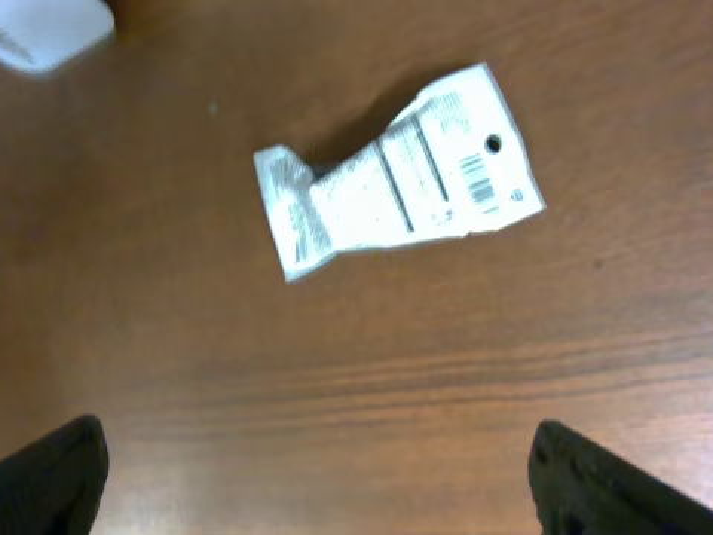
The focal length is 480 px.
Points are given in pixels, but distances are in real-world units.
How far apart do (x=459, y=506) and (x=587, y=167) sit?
193 mm

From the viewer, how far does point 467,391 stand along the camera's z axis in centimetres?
26.9

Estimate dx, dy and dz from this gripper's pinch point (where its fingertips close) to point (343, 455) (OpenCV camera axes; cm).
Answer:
(0.0, 7.9, 19.6)

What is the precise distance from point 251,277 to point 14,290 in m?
0.213

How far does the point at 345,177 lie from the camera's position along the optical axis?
0.813 ft

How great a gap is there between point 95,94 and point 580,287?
1.105 ft

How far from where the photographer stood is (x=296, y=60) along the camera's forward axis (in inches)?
11.32

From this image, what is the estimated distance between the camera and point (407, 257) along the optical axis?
27.5 centimetres

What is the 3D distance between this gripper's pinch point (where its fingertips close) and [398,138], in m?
0.178

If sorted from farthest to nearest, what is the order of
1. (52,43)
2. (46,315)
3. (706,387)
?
(46,315)
(52,43)
(706,387)

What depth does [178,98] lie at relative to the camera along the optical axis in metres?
0.311

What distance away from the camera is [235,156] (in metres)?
0.301

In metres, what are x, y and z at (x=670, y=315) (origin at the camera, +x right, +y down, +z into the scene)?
(0.150, 0.023, 0.242)

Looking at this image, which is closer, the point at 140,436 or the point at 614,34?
the point at 614,34

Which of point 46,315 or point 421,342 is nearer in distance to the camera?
point 421,342

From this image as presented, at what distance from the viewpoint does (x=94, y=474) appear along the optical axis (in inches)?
3.42

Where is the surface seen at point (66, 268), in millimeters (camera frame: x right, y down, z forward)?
(-218, 1, 343)

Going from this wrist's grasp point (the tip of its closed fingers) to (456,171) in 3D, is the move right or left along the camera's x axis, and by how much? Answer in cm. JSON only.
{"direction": "right", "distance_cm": 5.7}

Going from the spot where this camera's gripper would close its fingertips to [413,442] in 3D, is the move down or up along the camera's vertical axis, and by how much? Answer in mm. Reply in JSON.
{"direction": "down", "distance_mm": 65}

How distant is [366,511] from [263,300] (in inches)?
5.54

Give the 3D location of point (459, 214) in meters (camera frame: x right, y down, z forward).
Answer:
(0.052, -0.027, 0.249)

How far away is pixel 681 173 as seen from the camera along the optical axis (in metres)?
0.238

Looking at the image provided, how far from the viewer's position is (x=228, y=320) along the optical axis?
0.308m

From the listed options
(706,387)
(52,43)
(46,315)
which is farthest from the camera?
(46,315)

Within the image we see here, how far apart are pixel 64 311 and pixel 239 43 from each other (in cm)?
23.3

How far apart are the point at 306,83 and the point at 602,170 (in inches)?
6.60

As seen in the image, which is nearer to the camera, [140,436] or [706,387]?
[706,387]
